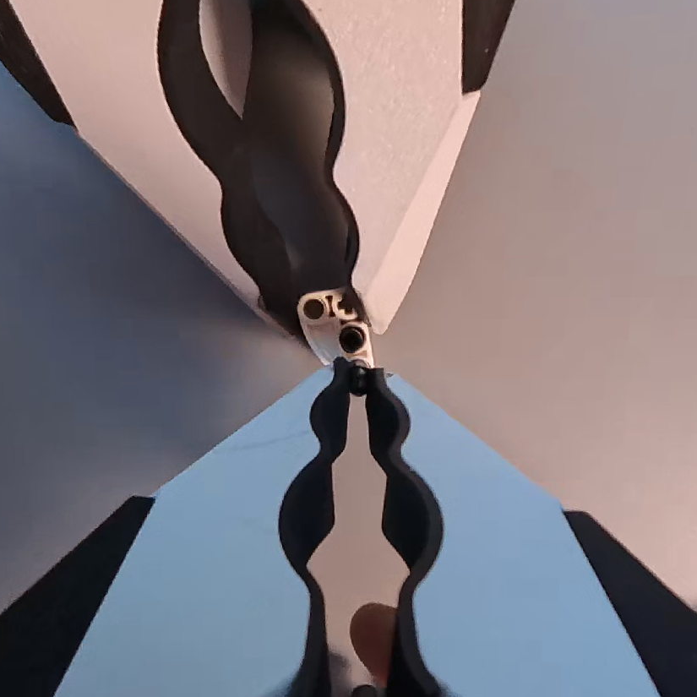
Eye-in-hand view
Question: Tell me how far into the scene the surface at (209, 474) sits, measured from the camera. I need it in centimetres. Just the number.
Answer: 9.9

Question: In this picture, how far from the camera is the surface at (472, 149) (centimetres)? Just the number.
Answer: 16.3

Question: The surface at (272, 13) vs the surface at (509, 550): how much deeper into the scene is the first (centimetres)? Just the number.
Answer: 7.9

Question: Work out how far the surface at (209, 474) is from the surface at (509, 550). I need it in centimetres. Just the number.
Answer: 4.5

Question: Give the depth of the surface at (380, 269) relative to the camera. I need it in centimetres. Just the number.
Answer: 13.4

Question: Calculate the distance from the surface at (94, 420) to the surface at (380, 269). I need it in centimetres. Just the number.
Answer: 8.9

